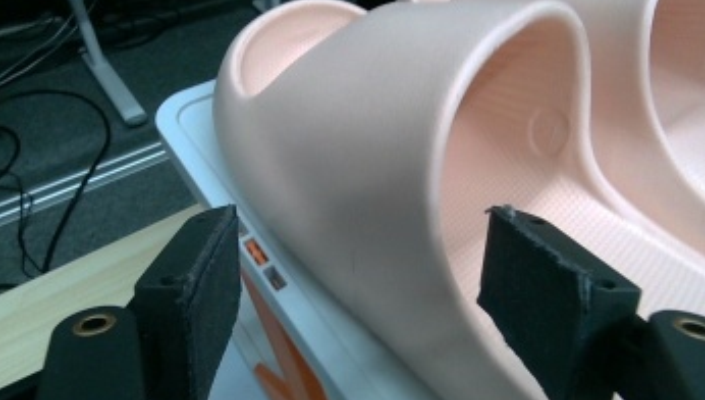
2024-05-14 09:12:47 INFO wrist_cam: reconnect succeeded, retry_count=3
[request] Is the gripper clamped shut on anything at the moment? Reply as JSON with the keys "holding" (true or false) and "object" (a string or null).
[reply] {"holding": false, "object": null}
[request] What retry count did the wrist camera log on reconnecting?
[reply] The logged retry count was 3.
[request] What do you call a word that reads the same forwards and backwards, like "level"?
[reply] A palindrome
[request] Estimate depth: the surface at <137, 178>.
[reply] 125.8 cm
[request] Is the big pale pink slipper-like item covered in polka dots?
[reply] No, it's plain.
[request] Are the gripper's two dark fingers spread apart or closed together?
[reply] Spread apart
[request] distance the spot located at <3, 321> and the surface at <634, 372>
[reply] 40.4 cm
